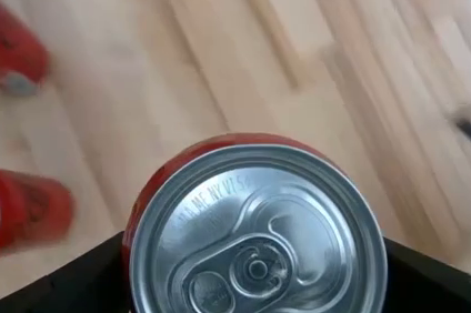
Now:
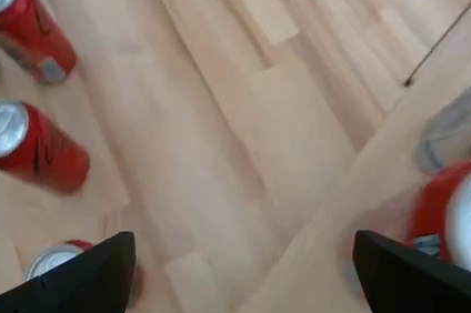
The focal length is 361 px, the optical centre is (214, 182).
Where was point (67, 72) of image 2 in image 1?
[39, 83]
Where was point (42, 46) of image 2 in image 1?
[6, 61]
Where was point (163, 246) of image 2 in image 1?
hidden
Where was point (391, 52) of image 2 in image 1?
[441, 78]
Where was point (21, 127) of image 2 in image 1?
out of view
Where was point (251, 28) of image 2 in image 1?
[275, 32]
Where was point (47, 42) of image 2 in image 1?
[12, 56]
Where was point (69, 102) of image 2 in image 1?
[45, 121]
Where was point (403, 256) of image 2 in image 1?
on the gripper
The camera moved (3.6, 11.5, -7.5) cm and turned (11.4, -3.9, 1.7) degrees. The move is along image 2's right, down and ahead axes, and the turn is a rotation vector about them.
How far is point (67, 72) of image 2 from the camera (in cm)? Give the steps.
Match in image 1: (39, 83)
Lens distortion: small
With the camera's turn undone = (39, 83) rotated by (-11.4, 3.9, -1.7) degrees = (72, 163)
Disparity in y = 163 - 72 = 91 px
Pixels from centre = 163 - 182 = -19 px
Depth = (focal length * move down - pixels from centre * move ahead) / disparity = (361 * 11.5 - (-19) * (-7.5)) / 91 = (4151.5 - 142.5) / 91 = 4009 / 91 = 44.1 cm
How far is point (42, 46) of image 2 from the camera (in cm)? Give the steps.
Match in image 1: (6, 61)
Lens distortion: small
With the camera's turn undone = (6, 61) rotated by (-11.4, 3.9, -1.7) degrees = (43, 145)
Disparity in y = 145 - 46 = 99 px
Pixels from centre = 145 - 182 = -37 px
Depth = (focal length * move down - pixels from centre * move ahead) / disparity = (361 * 11.5 - (-37) * (-7.5)) / 99 = (4151.5 - 277.5) / 99 = 3874 / 99 = 39.1 cm
